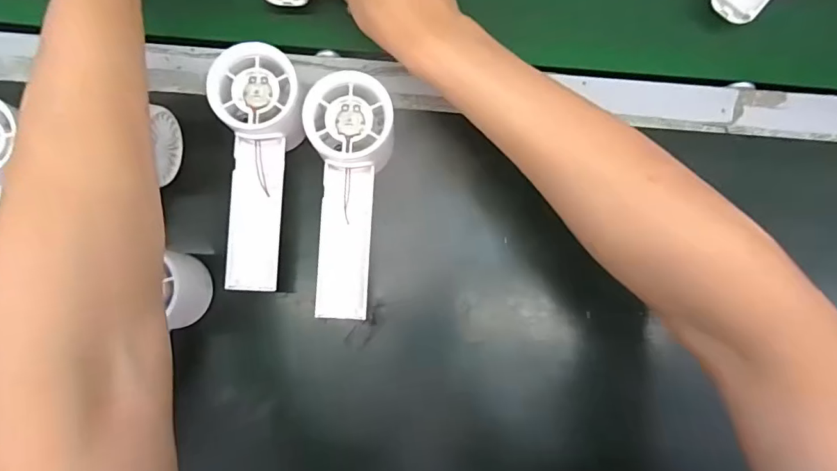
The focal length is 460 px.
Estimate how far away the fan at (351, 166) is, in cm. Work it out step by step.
Opposite edges: (348, 69), (348, 319)
Physical size ≈ 17.1 cm
Size in the image = 319 - 69 = 250 px
Distance = focal length · physical size / size in the image = 460 · 17.1 / 250 = 31.5 cm
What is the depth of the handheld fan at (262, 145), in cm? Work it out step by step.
Opposite edges: (249, 41), (273, 292)
Physical size ≈ 17.5 cm
Size in the image = √((273 - 249)² + (292 - 41)²) = 252 px
Distance = focal length · physical size / size in the image = 460 · 17.5 / 252 = 31.9 cm
